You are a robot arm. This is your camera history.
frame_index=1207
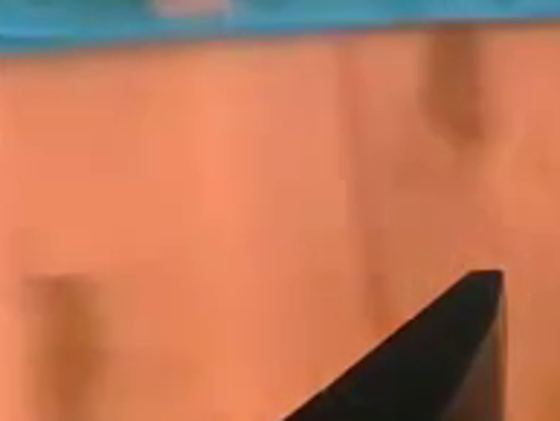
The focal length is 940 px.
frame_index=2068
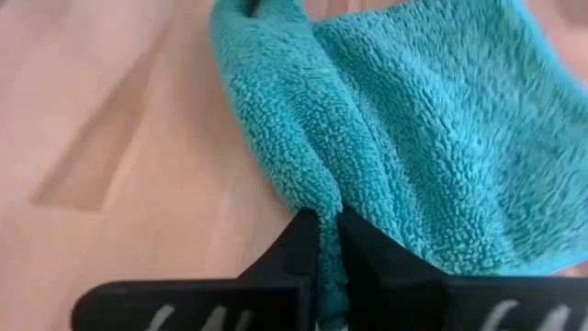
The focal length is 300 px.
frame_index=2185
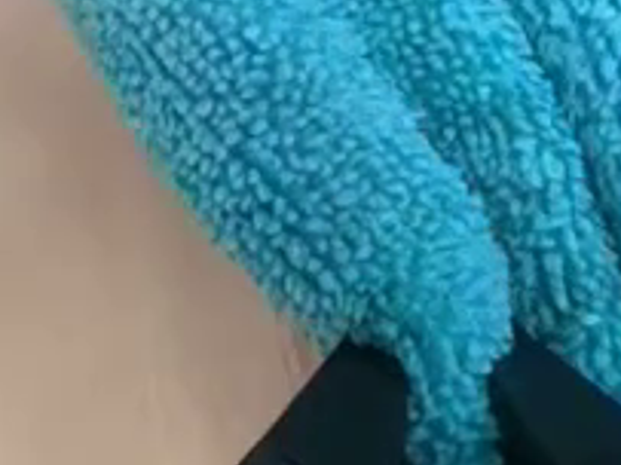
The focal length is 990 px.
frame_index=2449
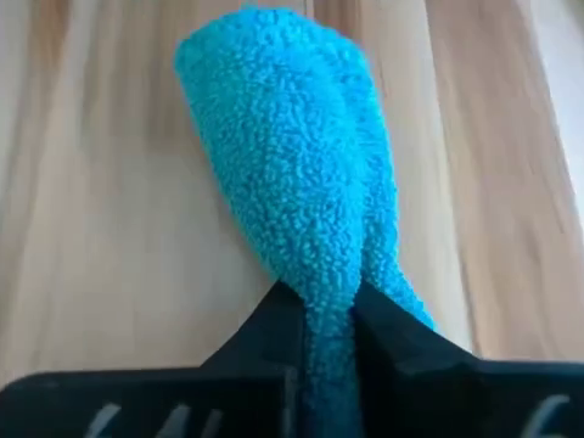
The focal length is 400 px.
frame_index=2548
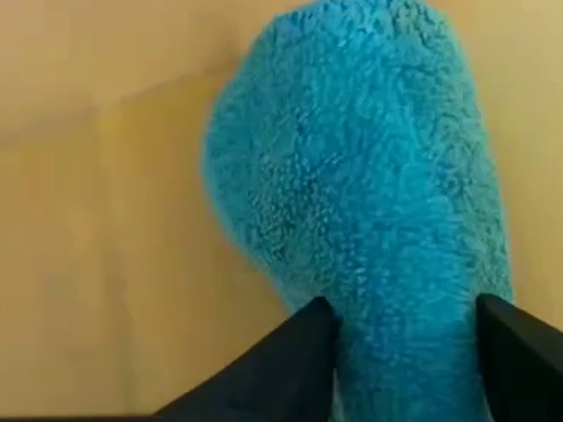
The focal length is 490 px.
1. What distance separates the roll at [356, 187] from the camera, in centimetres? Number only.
10.2
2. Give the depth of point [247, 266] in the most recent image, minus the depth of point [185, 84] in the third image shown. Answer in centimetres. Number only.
2.2
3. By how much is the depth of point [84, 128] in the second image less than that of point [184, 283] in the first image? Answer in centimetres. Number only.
13.8
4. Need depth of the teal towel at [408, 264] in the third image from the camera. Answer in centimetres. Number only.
9.9
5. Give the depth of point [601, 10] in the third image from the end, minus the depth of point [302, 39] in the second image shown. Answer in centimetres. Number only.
-2.7
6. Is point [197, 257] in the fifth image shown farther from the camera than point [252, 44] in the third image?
yes
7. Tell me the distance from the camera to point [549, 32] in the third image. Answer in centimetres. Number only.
10.5
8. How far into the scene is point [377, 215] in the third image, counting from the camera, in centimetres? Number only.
10.1
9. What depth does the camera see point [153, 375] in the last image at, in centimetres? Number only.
13.1
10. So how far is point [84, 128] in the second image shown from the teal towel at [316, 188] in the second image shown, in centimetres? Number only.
9.7
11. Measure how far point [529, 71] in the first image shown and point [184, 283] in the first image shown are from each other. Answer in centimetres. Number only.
10.5
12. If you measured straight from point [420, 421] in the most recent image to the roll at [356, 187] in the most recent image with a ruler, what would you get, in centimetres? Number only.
4.9
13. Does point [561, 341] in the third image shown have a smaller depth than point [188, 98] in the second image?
yes
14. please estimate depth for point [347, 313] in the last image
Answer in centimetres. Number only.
9.8
